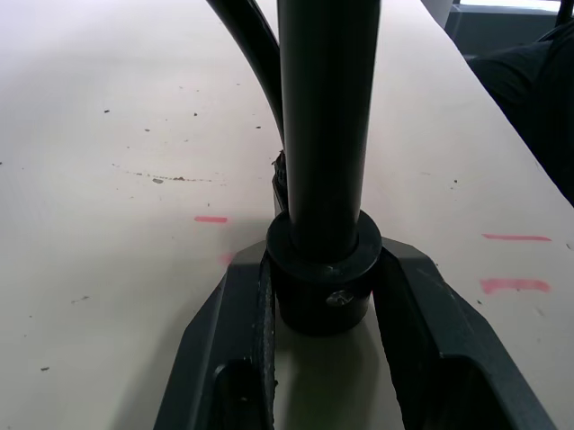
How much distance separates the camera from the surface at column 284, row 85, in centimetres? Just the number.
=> 6.2
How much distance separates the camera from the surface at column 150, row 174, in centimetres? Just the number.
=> 14.1
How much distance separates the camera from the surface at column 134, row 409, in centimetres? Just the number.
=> 8.3
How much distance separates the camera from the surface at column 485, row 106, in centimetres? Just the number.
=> 19.5
